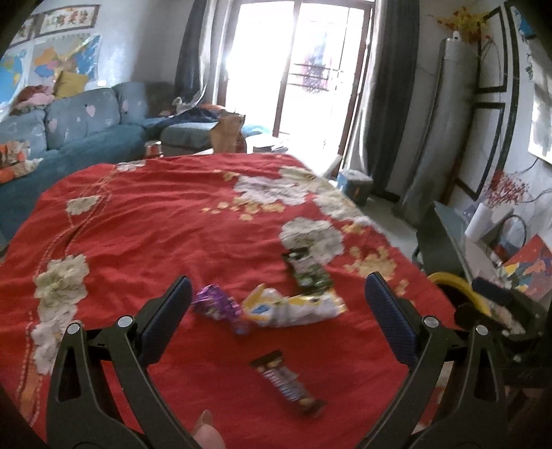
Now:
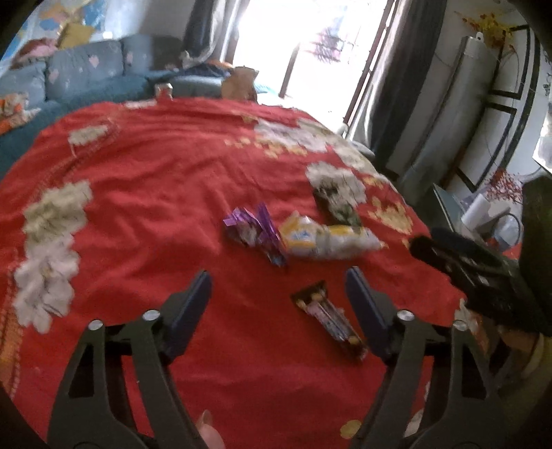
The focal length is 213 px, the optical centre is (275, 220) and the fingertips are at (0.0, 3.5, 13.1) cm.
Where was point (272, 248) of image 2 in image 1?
[235, 320]
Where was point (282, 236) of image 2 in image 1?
[244, 309]
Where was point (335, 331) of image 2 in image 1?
[288, 395]
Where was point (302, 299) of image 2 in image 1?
[261, 365]
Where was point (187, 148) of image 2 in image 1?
[167, 220]
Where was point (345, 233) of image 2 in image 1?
[303, 303]
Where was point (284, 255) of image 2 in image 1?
[246, 325]
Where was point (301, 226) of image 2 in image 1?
[262, 299]
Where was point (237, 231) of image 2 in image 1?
[203, 309]
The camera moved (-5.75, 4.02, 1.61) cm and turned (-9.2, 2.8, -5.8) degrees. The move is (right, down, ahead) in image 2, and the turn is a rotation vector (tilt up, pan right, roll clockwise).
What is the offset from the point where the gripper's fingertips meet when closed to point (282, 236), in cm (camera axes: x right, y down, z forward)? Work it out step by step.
Match in image 1: (244, 309)
Lens distortion: small
Corrected for the turn = (244, 309) rotated by (9.2, -2.8, 5.8) degrees = (228, 268)
Disparity in x = 228 - 282 = -54 px
Pixels from centre = 228 - 275 = -47 px
Depth = (focal length · move right - pixels from centre · move ahead) / disparity = (213 · (-5.75) - (-47) · 1.61) / (-54) = (-1224.75 - (-75.67)) / (-54) = -1149.08 / (-54) = 21.3 cm
Right of the camera = (x - centre x) · depth / focal length = (282 - 275) · 21.3 / 213 = 0.7 cm
Down from the camera = (y - centre y) · depth / focal length = (236 - 220) · 21.3 / 213 = 1.6 cm
From the fingertips = (right, down, depth) - fingertips = (0.7, 1.6, 21.3) - (0.0, 3.5, 13.1) = (0.7, -1.9, 8.2) cm
Between the fingers? no
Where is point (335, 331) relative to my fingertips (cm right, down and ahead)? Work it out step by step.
Match in image 1: (288, 395)
Lens distortion: too large to triangulate
Estimated depth ≈ 14.7 cm
Right of the camera ≈ 4.7 cm
Down from the camera ≈ 8.8 cm
From the fingertips = (right, down, depth) - fingertips = (4.7, 8.8, 14.7) - (0.0, 3.5, 13.1) = (4.7, 5.3, 1.6) cm
Between the fingers? no
